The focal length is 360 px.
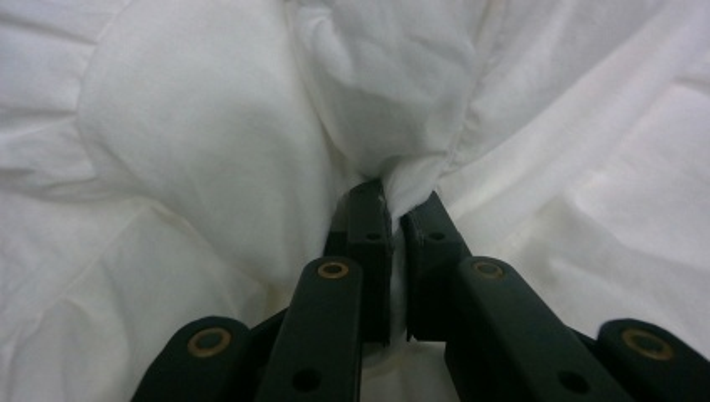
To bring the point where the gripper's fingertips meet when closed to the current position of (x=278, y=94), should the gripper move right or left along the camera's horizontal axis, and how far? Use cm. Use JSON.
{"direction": "left", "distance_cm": 3.3}

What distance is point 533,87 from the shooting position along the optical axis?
10.1 cm

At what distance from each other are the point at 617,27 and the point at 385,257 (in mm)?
95

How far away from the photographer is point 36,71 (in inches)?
5.03

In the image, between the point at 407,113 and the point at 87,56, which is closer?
the point at 407,113

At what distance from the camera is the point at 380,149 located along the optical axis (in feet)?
0.336

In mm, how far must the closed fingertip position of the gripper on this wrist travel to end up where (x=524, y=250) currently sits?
49

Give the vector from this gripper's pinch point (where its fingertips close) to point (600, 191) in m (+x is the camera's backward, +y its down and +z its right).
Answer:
(-0.008, -0.011, 0.073)

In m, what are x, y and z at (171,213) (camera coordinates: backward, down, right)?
(-0.121, 0.004, -0.061)

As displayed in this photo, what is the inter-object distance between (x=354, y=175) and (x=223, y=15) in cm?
7.2

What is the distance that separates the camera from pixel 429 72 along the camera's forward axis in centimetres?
9.7

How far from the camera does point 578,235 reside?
0.386ft

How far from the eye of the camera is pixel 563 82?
104mm

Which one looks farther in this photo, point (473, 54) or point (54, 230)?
point (54, 230)

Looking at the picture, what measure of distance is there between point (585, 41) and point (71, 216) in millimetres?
173

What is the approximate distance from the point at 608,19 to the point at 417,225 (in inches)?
3.26

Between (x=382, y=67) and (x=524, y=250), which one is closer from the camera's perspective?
(x=382, y=67)

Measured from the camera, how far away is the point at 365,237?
0.260ft

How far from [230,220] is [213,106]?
36mm

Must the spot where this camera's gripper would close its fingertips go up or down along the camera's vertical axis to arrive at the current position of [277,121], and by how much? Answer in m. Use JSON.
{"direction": "up", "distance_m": 0.031}

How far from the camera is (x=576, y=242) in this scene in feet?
0.384

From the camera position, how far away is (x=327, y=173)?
109mm

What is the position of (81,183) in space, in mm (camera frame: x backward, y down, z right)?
(-125, -6, -95)

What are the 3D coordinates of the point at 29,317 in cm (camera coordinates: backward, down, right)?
(-11.3, 3.6, -10.2)

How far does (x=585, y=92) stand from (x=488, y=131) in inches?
1.38
